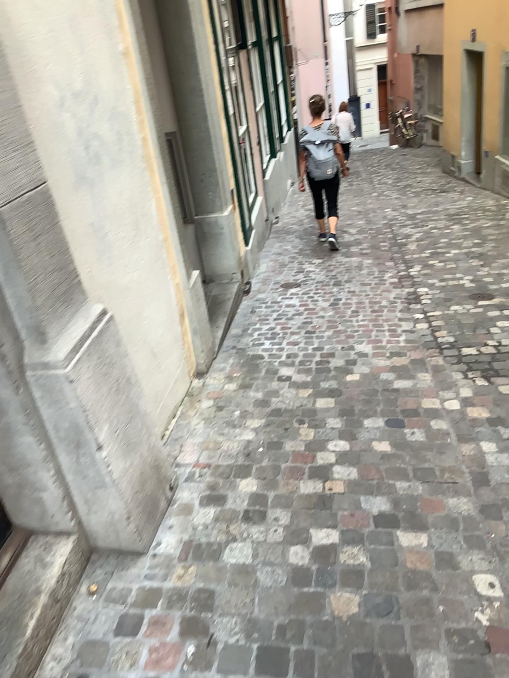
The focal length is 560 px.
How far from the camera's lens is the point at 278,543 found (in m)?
1.99

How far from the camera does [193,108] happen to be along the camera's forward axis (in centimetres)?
422

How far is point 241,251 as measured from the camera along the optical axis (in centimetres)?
477

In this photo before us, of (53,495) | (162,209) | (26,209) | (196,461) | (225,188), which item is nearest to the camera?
(26,209)

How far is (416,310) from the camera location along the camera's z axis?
4059 millimetres

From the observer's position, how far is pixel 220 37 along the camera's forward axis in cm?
429

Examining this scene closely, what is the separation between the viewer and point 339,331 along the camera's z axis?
3805mm

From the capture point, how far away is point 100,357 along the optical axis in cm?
184

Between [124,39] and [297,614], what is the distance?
231cm

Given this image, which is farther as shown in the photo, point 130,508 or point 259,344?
point 259,344

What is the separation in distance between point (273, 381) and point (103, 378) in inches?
58.9

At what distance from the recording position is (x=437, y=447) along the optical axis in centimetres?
248

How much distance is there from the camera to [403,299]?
169 inches

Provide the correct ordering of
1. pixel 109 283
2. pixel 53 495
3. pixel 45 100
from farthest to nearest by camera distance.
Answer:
pixel 109 283
pixel 53 495
pixel 45 100

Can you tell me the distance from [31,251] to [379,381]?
2.04 metres

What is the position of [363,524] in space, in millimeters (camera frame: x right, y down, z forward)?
(400, 703, 2055)

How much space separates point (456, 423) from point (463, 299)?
5.79 ft

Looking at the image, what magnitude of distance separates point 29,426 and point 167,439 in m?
0.95

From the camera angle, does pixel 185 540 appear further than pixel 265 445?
No

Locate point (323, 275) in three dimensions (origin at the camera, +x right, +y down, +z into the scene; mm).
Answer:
(619, -496, 4980)

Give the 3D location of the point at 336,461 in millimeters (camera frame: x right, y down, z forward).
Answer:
(360, 559, 2438)

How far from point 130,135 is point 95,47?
0.40 m

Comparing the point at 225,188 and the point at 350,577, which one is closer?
the point at 350,577
